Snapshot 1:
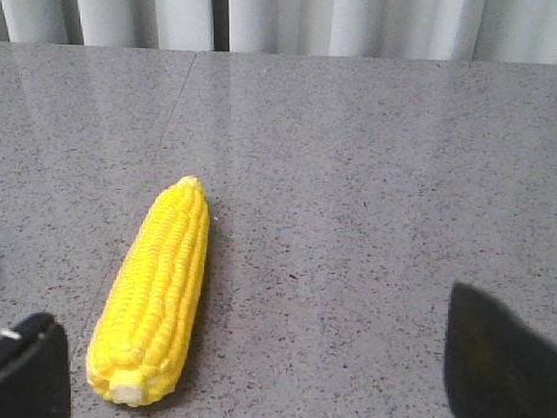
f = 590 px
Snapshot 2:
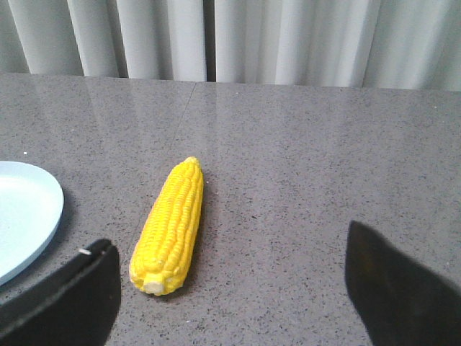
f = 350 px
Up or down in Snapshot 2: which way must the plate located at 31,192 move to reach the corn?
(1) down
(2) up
1

